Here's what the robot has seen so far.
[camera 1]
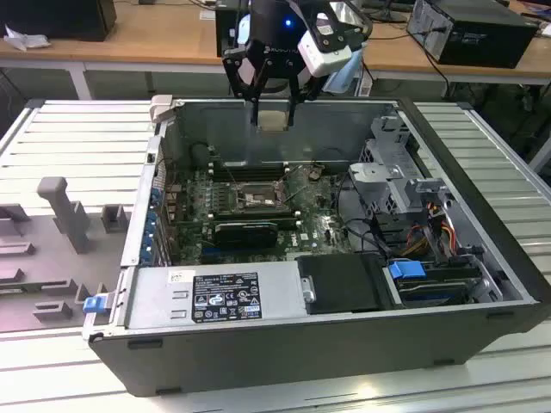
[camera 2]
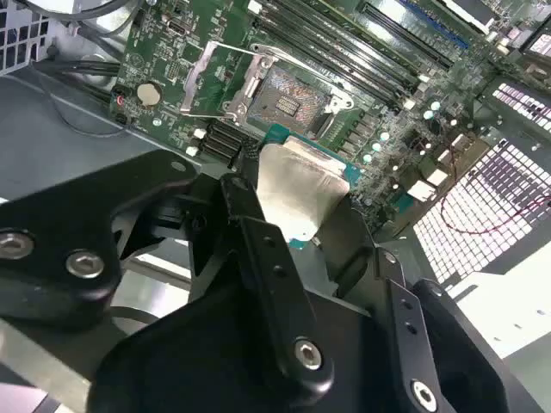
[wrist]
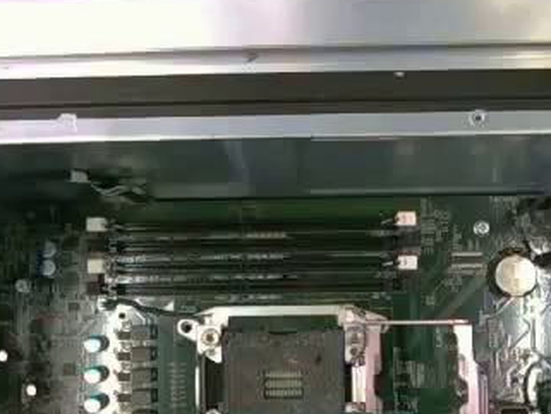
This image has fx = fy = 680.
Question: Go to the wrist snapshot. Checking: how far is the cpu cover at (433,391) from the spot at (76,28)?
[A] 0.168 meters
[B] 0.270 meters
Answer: B

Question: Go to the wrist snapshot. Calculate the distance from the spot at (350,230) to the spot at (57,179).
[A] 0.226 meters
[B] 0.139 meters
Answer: B

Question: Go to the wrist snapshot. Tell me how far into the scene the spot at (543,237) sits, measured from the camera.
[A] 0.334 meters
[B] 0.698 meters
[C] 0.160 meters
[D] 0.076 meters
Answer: A

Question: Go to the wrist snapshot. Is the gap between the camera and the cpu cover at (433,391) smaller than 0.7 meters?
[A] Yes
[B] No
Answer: A

